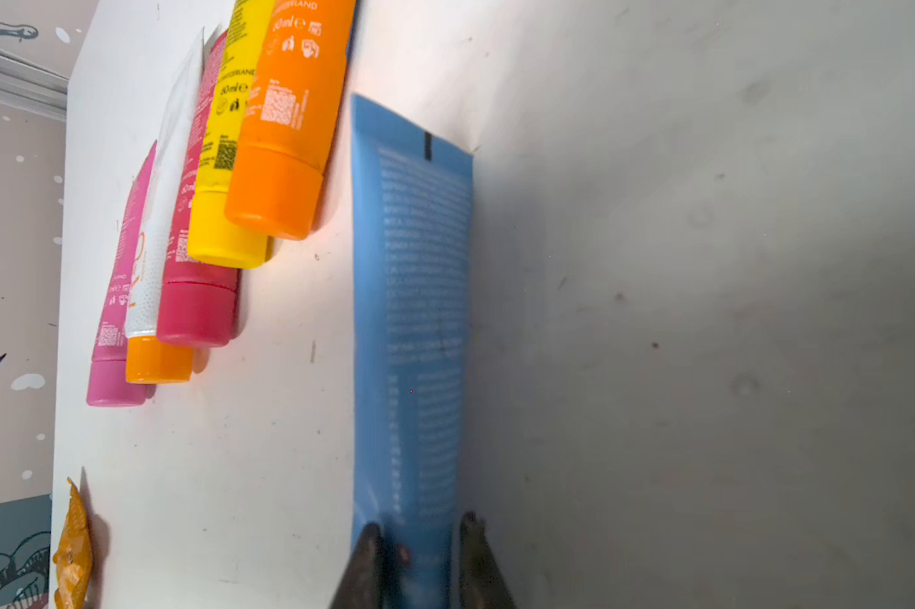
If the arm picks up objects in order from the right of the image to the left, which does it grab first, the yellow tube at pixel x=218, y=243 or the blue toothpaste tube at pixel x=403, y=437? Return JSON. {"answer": "the blue toothpaste tube"}
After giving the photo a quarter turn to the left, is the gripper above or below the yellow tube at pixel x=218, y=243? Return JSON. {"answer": "above"}
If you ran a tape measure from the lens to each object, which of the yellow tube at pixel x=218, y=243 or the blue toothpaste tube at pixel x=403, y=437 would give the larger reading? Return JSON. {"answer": "the yellow tube"}
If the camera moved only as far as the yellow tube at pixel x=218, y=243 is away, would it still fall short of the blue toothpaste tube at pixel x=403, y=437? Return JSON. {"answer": "no"}
